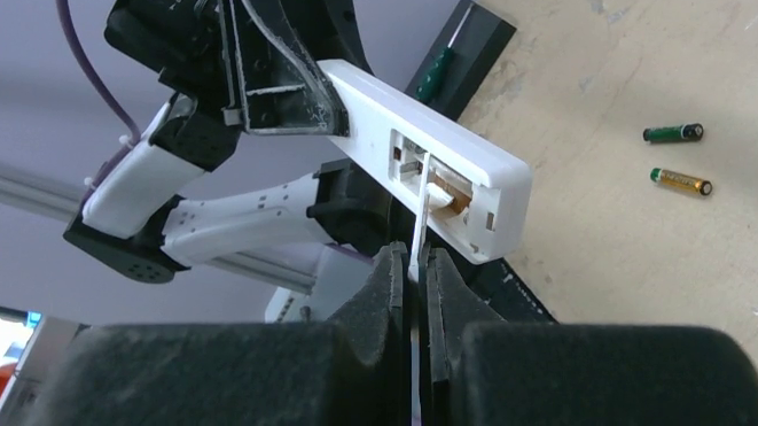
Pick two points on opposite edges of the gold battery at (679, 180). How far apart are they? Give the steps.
Physical span ~ 4.1 cm
Opposite edges: (652, 173), (712, 190)
Apparent span = sqrt((712 - 652)**2 + (190 - 173)**2) = 62 px
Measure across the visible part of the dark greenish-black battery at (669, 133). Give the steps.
Physical span ~ 4.1 cm
Opposite edges: (643, 135), (703, 131)
Apparent span = sqrt((703 - 643)**2 + (135 - 131)**2) = 60 px
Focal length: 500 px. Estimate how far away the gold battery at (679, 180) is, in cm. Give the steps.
Depth = focal length * physical span / apparent span = 500 * 4.1 / 62 = 33.1 cm
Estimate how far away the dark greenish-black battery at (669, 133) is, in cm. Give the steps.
Depth = focal length * physical span / apparent span = 500 * 4.1 / 60 = 34.2 cm
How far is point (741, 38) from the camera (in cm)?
34.9
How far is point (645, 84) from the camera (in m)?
0.408
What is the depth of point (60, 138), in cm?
67.0
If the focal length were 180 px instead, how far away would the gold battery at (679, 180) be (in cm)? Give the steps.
Depth = focal length * physical span / apparent span = 180 * 4.1 / 62 = 11.9 cm
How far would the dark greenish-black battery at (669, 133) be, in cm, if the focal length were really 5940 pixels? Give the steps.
Depth = focal length * physical span / apparent span = 5940 * 4.1 / 60 = 405.9 cm
